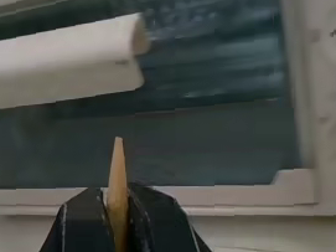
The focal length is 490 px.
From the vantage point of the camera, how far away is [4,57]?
0.748 feet

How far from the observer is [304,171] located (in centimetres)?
26.9

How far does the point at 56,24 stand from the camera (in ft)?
0.819

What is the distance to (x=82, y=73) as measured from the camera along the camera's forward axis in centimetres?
21.4

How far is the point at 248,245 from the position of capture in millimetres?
308

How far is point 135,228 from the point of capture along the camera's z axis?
79mm

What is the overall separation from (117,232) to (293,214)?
0.726 ft

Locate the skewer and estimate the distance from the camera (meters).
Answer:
[117, 164], 0.091 meters

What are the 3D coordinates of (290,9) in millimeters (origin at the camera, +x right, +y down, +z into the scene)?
(49, -47, 215)

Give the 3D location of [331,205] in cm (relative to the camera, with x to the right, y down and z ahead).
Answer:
(8.7, 4.3, 27.7)

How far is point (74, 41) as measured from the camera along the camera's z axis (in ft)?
0.717

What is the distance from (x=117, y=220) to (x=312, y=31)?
0.160 m

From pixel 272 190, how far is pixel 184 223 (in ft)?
0.698

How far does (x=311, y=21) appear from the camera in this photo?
215 mm

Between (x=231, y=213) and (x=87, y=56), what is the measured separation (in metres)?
0.144
